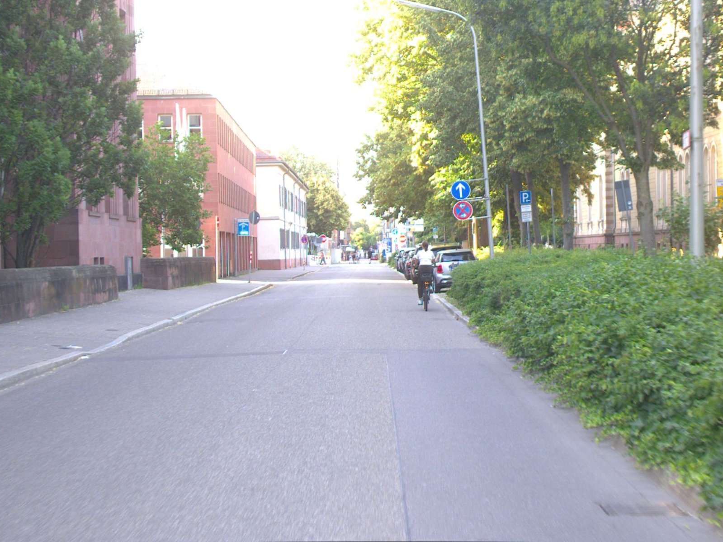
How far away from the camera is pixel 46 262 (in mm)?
37565

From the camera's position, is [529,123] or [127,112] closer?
[127,112]

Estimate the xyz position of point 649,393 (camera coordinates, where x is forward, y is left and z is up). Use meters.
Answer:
(11.45, -2.13, -0.90)

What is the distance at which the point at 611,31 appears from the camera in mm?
28052

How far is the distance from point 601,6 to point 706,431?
19.8 m

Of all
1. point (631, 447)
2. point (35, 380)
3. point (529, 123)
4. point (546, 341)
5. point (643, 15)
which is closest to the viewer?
point (631, 447)

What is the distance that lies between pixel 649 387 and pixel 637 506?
6.51 feet

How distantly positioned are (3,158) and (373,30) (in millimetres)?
39015

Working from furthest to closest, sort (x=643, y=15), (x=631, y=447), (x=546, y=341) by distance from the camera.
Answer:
(x=643, y=15) → (x=546, y=341) → (x=631, y=447)

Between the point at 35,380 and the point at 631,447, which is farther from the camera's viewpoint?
the point at 35,380

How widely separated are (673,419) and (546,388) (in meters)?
6.17

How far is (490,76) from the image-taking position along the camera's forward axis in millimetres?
54937

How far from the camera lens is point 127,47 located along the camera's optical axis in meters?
37.1

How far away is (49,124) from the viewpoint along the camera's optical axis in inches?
1250

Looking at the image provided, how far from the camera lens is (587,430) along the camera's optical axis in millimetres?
13437

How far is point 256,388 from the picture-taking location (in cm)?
1713

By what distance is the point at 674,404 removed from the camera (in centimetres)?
1126

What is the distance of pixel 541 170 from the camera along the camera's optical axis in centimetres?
5742

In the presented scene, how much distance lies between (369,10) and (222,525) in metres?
64.4

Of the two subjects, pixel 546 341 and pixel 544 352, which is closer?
pixel 546 341

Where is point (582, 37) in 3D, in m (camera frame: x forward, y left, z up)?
(28.41, -4.06, 4.27)

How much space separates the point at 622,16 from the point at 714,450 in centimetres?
1939

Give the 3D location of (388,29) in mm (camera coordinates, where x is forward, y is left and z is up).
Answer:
(68807, -1179, 10655)
